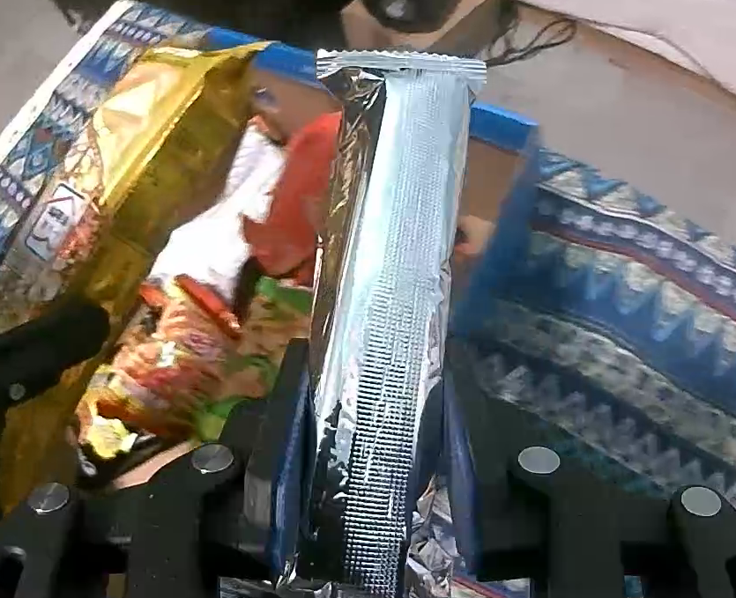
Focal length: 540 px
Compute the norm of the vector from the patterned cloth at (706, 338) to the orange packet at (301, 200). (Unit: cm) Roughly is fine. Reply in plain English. A straight line from the patterned cloth at (706, 338) to the orange packet at (301, 200) would be 25 cm long.
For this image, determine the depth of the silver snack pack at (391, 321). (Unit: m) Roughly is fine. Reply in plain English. The silver snack pack at (391, 321) sits 0.11 m from the camera.
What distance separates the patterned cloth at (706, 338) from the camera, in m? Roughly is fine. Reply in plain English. From the viewpoint of this photo, the patterned cloth at (706, 338) is 0.28 m away.
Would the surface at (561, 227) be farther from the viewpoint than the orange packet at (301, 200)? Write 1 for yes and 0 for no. 1
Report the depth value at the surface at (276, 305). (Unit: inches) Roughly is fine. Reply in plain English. From the viewpoint of this photo, the surface at (276, 305) is 10 in away.
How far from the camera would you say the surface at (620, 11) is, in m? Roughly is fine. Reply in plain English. Seen from the camera, the surface at (620, 11) lies at a depth of 0.72 m.
